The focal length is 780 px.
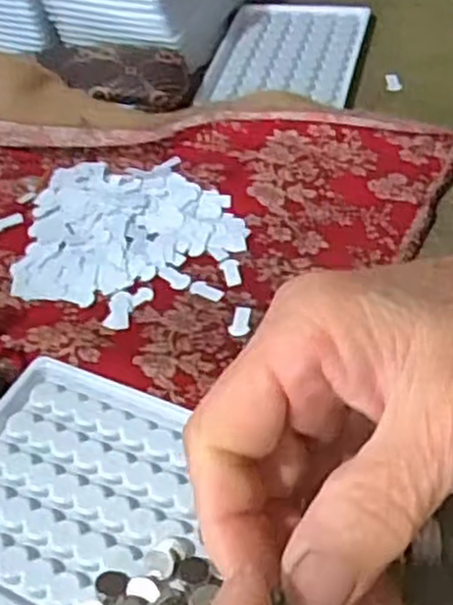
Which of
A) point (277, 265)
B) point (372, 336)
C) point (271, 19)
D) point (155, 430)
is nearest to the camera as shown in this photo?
point (372, 336)

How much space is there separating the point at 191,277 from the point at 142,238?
39 millimetres

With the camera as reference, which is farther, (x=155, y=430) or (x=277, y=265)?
(x=277, y=265)

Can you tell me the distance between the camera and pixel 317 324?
0.599 ft

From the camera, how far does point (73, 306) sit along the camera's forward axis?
14.88 inches

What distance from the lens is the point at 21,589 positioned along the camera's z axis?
0.275m

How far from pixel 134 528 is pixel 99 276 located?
0.480ft

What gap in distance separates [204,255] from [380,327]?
0.219 meters

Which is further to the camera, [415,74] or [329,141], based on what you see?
[415,74]

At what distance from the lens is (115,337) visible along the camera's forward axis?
0.362m

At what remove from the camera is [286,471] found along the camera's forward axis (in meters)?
0.204

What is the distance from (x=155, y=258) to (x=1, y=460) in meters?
0.129

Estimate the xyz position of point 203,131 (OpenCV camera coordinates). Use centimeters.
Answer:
(-1.3, -9.9, 44.9)

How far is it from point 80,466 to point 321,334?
15.5 centimetres

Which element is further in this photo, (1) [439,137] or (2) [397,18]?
(2) [397,18]

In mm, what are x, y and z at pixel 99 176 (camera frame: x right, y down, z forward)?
(-71, -71, 439)

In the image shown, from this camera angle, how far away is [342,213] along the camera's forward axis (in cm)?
39.9

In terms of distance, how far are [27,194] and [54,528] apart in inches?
8.58

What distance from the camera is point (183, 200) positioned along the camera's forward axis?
411mm

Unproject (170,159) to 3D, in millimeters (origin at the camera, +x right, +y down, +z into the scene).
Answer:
(-33, -83, 450)

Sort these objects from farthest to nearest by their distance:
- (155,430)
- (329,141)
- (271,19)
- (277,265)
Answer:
(271,19)
(329,141)
(277,265)
(155,430)

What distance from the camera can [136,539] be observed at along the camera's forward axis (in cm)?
27.8

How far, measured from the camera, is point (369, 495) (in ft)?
0.557
